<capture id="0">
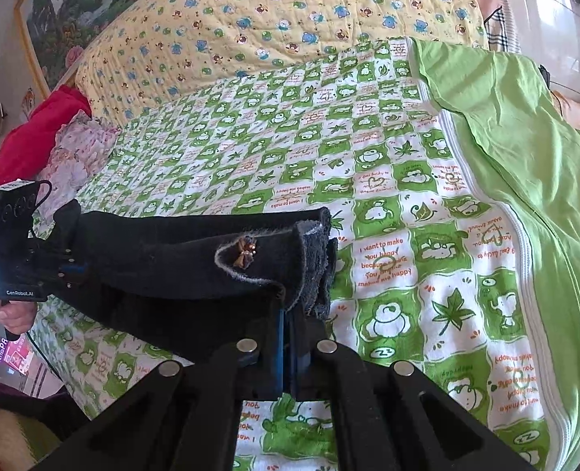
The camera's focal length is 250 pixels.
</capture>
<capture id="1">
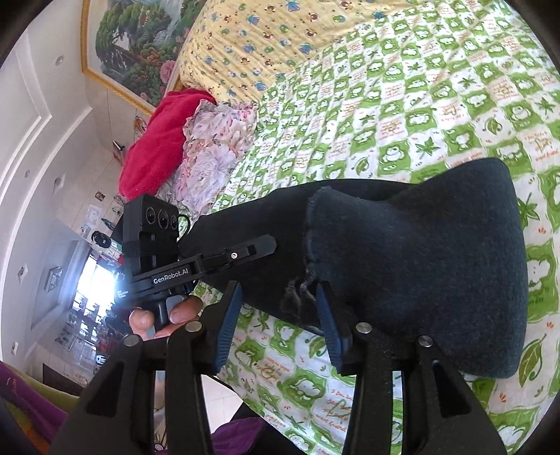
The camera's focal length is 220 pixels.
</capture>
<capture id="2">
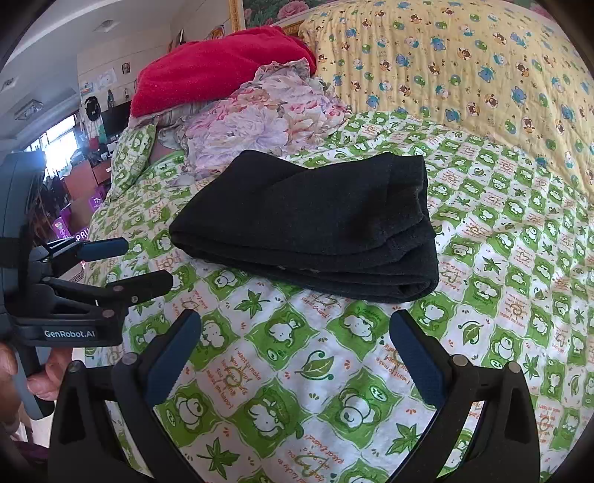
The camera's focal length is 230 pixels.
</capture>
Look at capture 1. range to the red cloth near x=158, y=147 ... 24.2 inches
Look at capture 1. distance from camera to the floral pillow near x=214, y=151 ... 24.4 inches
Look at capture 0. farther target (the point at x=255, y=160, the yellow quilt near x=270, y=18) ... The yellow quilt near x=270, y=18
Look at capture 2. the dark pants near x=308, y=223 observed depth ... 6.9 inches
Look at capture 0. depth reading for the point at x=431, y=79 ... 13.5 inches
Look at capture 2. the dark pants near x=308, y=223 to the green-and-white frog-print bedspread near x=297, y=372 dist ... 4.3 inches
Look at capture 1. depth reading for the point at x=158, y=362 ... 2.4 inches
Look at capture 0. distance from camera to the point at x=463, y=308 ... 4.6 inches
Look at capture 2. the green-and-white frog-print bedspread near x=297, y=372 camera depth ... 5.4 inches
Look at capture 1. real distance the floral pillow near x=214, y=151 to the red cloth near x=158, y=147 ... 8.4 inches
